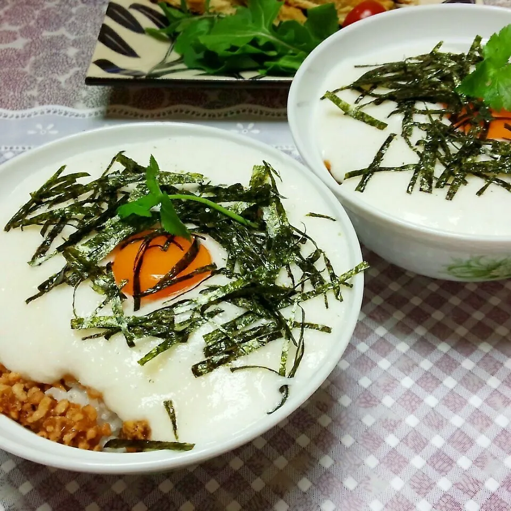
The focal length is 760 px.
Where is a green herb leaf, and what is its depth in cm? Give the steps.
Pixel: (172, 219)
Endpoints: (160, 199), (188, 240)
Apparent size = sqrt((188 - 160)^2 + (240 - 199)^2) = 50 px
Real size ≈ 1.9 cm
Distance = focal length * real size / apparent size = 760 * 1.9 / 50 = 28.9 cm
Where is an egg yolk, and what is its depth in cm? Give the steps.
Pixel: (157, 264)
Endpoints: (112, 267), (211, 261)
Apparent size = sqrt((211 - 112)^2 + (267 - 261)^2) = 99 px
Real size ≈ 3.7 cm
Distance = focal length * real size / apparent size = 760 * 3.7 / 99 = 28.4 cm
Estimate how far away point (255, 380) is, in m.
0.264
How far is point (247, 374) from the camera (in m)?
0.265
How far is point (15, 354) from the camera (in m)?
0.270
